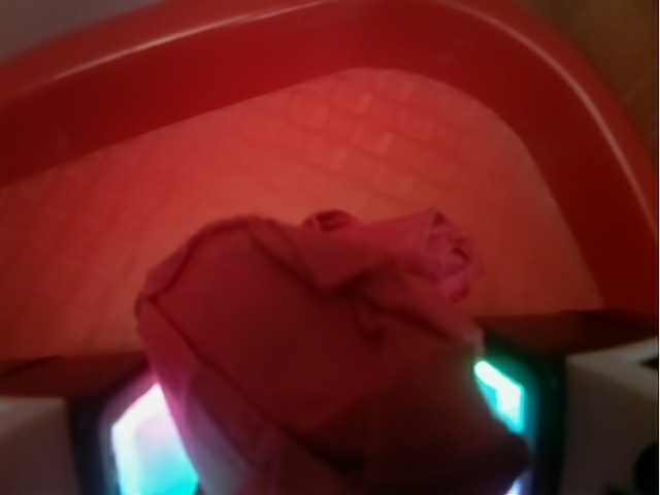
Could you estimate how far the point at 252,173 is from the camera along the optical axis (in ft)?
0.246

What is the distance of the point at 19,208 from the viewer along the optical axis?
6.9cm

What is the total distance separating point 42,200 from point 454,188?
92mm

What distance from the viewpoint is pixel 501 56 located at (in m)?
0.076

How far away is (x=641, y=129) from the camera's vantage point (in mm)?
69

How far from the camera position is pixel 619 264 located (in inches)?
2.86

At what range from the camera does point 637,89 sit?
66 millimetres

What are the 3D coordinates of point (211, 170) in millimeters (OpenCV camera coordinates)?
(-22, -18, 74)

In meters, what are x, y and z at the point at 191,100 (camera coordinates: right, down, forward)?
(-0.027, -0.034, 0.074)

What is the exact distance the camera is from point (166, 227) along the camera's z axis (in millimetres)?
71

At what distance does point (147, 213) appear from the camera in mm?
71

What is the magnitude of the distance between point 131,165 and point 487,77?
0.281ft

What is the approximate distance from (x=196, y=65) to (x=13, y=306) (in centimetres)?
6.3

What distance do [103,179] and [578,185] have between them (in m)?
0.108

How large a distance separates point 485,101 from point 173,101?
75 mm

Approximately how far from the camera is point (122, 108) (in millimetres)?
69

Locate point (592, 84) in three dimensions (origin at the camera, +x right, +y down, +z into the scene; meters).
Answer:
(0.064, -0.039, 0.071)

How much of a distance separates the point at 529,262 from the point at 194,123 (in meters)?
0.083
